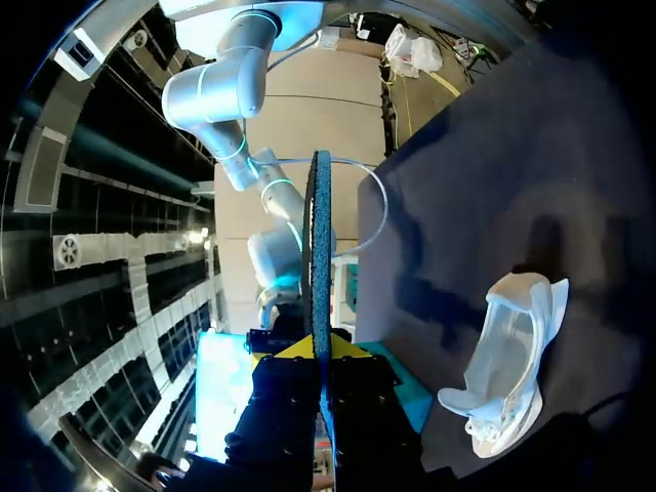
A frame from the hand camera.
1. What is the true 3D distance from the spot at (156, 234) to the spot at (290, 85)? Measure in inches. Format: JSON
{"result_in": 211.1}
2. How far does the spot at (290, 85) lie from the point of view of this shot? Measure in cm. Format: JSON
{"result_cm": 189.6}
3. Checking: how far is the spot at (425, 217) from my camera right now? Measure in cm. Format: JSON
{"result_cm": 47.0}
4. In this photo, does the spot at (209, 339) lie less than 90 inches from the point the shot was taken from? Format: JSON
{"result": true}
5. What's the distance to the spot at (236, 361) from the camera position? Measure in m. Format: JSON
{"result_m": 1.349}
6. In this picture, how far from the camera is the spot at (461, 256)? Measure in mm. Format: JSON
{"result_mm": 349}
